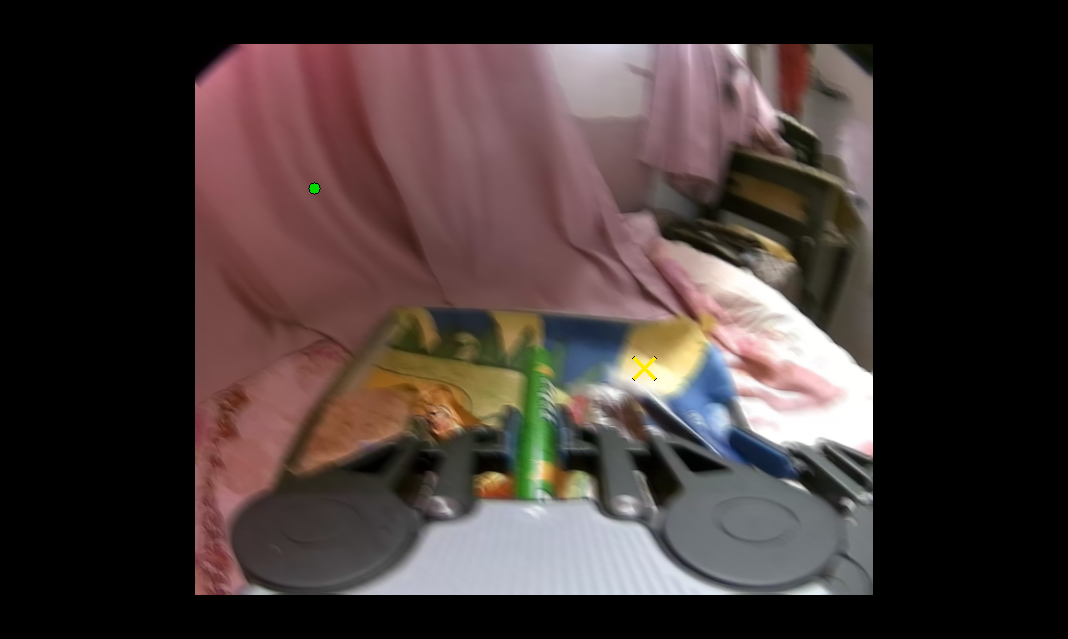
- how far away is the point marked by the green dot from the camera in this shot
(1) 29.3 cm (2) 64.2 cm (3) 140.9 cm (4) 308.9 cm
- 1
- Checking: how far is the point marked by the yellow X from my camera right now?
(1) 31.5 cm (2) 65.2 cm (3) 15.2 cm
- 1
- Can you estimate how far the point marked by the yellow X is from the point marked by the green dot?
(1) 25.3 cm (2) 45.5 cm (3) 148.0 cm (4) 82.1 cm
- 2
